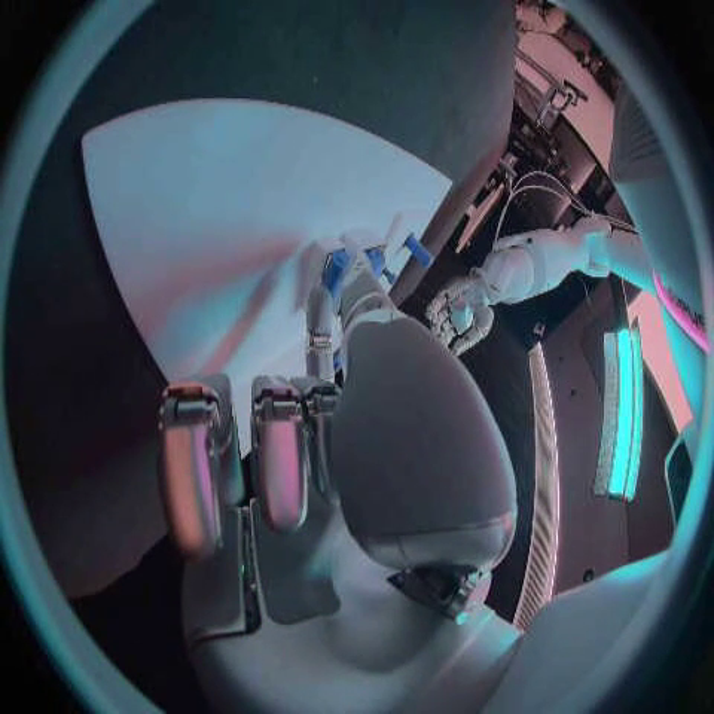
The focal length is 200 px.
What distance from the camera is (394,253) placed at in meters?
0.26

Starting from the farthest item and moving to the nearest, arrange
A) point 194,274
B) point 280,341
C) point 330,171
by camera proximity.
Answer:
point 280,341
point 330,171
point 194,274

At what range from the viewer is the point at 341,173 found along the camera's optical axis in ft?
0.34

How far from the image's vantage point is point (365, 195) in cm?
13.5

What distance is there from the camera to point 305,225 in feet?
0.37

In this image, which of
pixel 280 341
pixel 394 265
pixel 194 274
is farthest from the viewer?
pixel 394 265

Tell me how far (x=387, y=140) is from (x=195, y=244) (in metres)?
0.13

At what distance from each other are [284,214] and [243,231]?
0.03 metres

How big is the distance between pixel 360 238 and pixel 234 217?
4.14 inches

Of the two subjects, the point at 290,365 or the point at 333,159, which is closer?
the point at 333,159

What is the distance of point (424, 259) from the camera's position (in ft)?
0.78

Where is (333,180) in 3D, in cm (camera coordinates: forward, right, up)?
(10.4, -1.1, 8.6)

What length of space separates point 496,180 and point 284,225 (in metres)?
1.55

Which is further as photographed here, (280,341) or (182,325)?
(280,341)

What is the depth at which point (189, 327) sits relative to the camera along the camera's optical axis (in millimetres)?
86

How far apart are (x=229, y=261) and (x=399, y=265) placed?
29.3cm

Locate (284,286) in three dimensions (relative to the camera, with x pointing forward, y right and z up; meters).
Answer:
(0.135, -0.047, 0.041)

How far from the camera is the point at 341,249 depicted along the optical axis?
0.439ft

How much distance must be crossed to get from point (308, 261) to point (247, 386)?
0.11m

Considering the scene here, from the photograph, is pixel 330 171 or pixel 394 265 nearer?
pixel 330 171

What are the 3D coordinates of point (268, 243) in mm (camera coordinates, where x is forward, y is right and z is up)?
(99, -46, 51)

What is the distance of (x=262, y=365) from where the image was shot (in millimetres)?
176

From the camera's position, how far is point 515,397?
1533 millimetres
